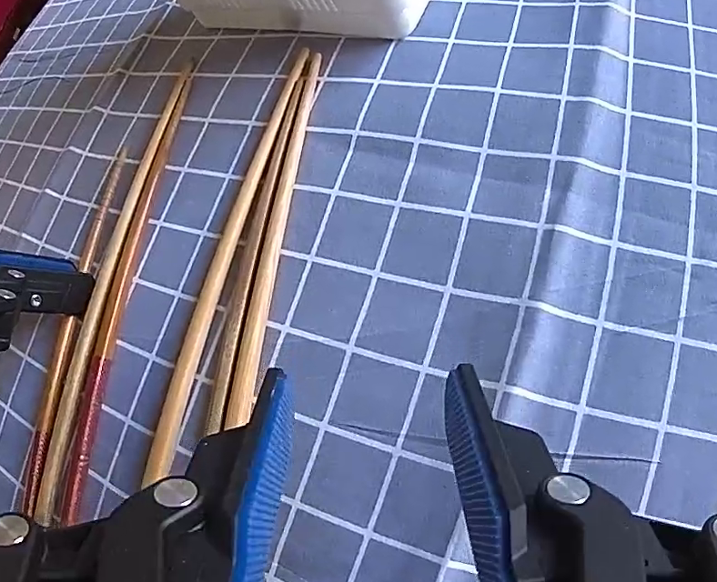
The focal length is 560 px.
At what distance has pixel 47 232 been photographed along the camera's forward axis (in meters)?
0.262

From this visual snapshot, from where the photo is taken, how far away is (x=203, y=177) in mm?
237

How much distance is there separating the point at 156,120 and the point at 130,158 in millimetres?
24

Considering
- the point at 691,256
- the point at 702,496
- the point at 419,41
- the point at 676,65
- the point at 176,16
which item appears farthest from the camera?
the point at 176,16

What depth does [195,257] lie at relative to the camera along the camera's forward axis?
0.221m

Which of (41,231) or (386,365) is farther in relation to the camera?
(41,231)

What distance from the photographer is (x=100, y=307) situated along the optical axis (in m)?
0.225

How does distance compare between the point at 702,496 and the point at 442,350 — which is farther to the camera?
the point at 442,350

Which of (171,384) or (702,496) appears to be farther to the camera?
(171,384)

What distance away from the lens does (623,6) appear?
19.8cm

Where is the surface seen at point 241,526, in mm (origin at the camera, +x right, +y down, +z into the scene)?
(-17, 35, 76)

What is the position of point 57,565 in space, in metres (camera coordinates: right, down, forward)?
(-0.044, 0.041, 0.067)

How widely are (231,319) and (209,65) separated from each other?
14.6 cm

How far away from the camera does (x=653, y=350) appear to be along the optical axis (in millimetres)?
153

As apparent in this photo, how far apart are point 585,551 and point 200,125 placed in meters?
0.240

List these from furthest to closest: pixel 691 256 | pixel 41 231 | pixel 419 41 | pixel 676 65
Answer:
pixel 41 231 > pixel 419 41 > pixel 676 65 > pixel 691 256

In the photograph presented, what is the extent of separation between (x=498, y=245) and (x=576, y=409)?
6.0 centimetres

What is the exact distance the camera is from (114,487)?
195 millimetres

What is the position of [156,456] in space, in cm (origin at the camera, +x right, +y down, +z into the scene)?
(-7.3, 6.0, 18.8)

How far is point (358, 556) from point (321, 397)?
0.054 meters

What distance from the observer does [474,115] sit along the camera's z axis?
202 millimetres

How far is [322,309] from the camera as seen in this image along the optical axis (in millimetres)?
194

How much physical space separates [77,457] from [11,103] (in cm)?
28.0
